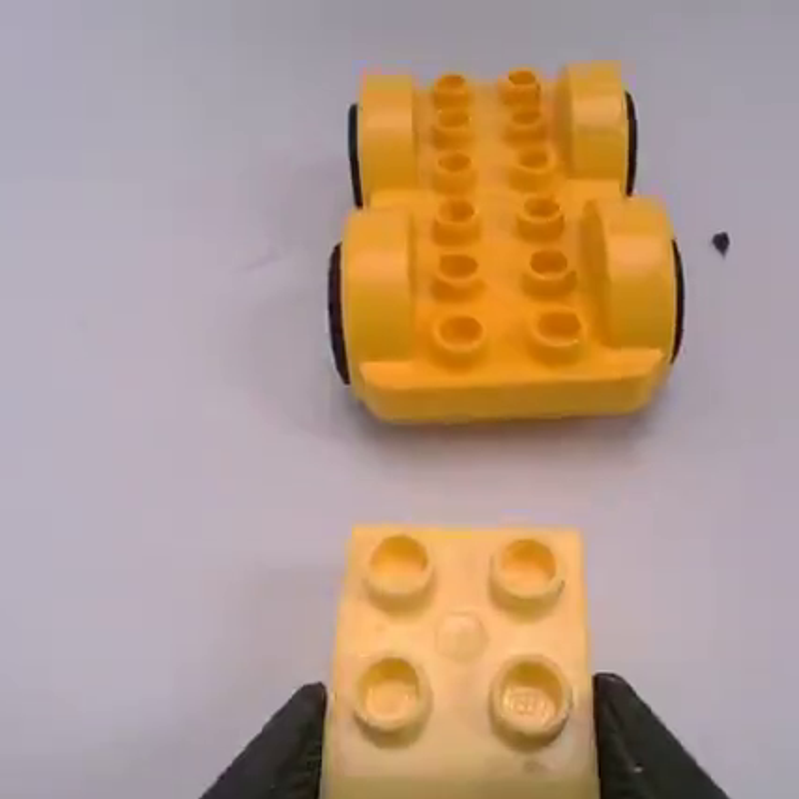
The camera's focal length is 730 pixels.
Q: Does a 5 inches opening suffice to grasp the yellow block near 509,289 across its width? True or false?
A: True.
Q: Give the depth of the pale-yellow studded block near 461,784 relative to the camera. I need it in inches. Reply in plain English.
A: In this image, the depth of the pale-yellow studded block near 461,784 is roughly 3.2 inches.
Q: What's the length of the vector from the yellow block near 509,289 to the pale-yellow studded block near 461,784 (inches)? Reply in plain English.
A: The direct distance between the yellow block near 509,289 and the pale-yellow studded block near 461,784 works out to 3.3 inches.
